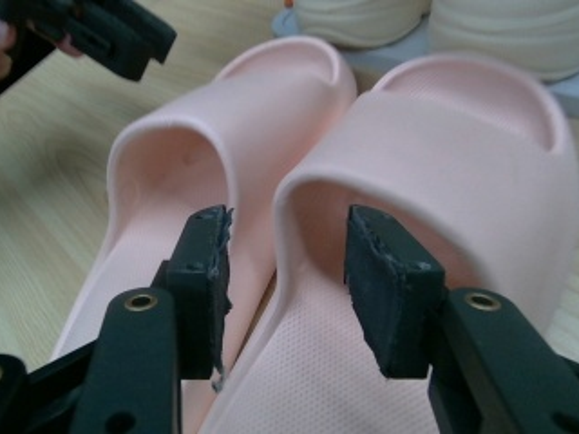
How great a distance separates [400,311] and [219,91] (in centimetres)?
15.1

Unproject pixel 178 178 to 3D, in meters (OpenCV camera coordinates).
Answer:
(-0.066, -0.023, 0.228)

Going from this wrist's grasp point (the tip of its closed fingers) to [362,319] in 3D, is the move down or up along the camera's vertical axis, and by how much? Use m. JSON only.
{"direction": "down", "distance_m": 0.017}

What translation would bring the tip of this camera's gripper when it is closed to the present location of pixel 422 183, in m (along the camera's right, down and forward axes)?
(0.045, -0.018, 0.022)

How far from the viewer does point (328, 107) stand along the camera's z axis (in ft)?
0.691

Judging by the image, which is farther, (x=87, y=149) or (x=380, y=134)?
(x=87, y=149)

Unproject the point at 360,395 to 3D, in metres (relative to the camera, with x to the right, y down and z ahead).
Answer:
(0.029, 0.073, 0.163)

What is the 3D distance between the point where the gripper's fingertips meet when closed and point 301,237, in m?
0.056

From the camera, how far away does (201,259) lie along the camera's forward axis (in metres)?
0.076

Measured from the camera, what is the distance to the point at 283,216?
152 mm

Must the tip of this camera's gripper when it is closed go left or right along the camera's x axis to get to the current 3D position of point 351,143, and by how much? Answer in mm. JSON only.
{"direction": "right", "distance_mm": 24}

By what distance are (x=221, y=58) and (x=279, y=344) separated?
9.75 inches

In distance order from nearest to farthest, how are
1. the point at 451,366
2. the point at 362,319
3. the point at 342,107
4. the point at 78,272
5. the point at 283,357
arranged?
1. the point at 451,366
2. the point at 362,319
3. the point at 283,357
4. the point at 342,107
5. the point at 78,272

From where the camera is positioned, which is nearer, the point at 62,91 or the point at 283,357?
the point at 283,357

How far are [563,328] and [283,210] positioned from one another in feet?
0.387

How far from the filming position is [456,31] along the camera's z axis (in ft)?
0.668

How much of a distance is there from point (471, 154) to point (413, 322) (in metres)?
0.095

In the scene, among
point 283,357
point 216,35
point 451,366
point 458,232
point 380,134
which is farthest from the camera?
point 216,35

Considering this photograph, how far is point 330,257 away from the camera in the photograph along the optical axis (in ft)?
0.606

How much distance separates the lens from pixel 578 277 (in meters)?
0.170

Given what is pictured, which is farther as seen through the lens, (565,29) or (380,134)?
(565,29)

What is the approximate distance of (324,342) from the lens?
6.97 inches

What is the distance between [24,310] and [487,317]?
0.265m

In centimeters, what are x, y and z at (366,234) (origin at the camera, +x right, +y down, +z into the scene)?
(1.7, 0.4, 9.1)

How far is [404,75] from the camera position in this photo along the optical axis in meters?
0.211

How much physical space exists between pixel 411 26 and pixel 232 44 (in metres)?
0.151

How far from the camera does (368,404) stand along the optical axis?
16.0cm
